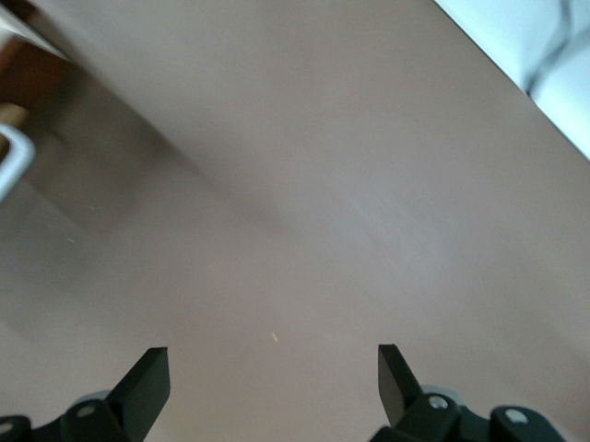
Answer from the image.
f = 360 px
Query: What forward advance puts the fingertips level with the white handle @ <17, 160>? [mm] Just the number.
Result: 185
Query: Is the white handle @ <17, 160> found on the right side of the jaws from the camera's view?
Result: No
